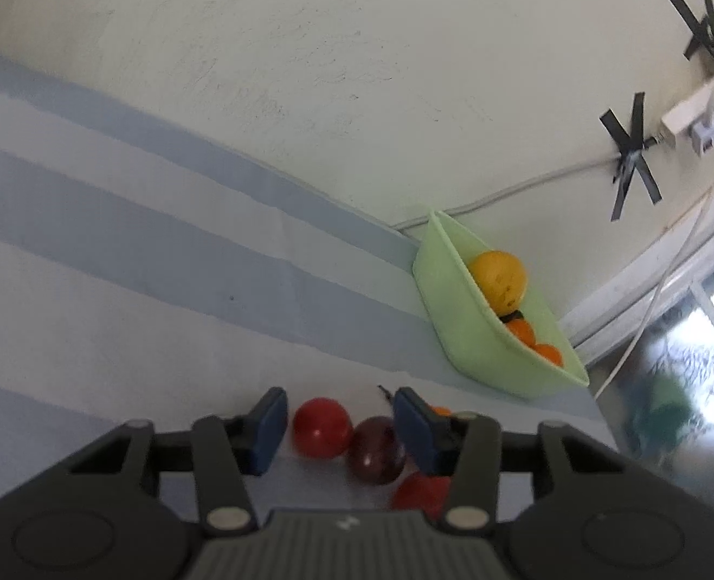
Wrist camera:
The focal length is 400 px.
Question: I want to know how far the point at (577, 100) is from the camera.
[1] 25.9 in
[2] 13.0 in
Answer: [2]

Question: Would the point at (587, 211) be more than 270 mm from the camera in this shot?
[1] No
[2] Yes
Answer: [2]

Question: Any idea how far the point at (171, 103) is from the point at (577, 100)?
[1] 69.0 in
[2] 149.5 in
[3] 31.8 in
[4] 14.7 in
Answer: [4]

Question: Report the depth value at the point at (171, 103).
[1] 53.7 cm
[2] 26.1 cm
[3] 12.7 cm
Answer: [2]

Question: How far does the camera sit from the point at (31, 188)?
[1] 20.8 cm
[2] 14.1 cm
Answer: [2]

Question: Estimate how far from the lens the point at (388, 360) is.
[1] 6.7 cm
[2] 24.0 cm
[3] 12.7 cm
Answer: [2]

